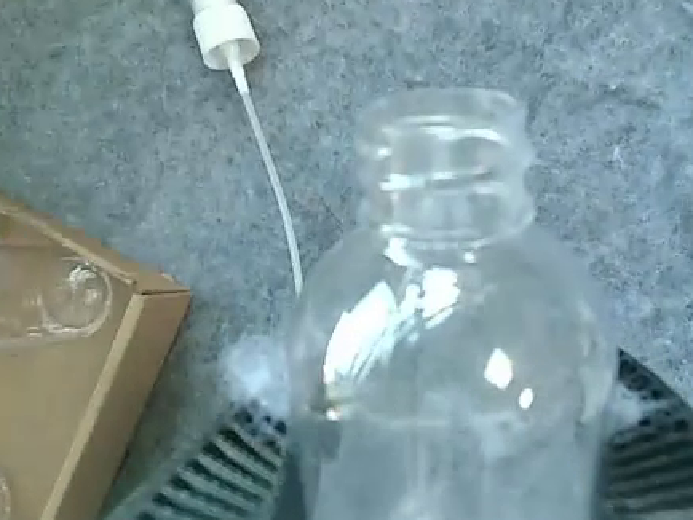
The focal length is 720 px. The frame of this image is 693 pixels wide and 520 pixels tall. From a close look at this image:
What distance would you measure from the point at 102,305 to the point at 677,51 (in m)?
0.255

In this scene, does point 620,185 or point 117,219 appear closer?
point 620,185

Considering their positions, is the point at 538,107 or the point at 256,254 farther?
the point at 256,254

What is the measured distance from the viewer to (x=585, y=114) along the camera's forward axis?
267 mm

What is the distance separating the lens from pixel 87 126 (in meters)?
0.330

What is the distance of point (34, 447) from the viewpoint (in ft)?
1.086

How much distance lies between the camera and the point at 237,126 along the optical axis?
30.9 cm

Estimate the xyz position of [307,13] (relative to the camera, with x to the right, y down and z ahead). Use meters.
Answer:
(-0.016, -0.102, 0.300)

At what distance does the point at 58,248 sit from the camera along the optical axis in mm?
329

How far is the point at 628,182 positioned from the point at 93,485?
23.7 centimetres

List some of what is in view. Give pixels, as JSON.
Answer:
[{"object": "uncapped clear bottle", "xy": [443, 281]}]

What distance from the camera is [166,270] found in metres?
0.316

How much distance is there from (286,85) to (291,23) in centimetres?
2.6

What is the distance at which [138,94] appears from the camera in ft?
1.059

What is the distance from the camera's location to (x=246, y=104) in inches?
12.02

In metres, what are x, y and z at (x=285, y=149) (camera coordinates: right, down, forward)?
(-0.025, -0.046, 0.302)

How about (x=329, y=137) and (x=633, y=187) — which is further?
(x=329, y=137)

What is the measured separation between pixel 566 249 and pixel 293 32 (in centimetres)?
14.3
